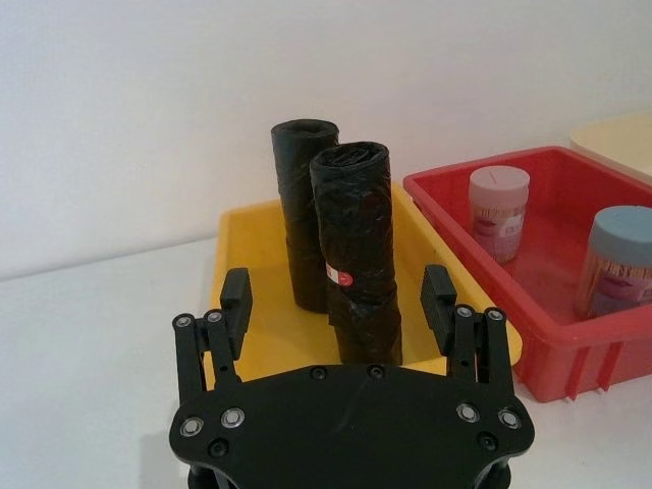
(1) At what distance from the camera does the point at (237, 284) appear (millimetres)? A rough figure will do. Number only.
Solution: 166
(2) please estimate depth for the garbage bag near (356, 256)
Report lengths in millimetres. A rough figure will do. Number only. If it isn't there, say none.
Solution: 244
(3) What's the depth of the point at (354, 276) in this frame (millimetres)? A rough figure will do. Number only.
Solution: 252
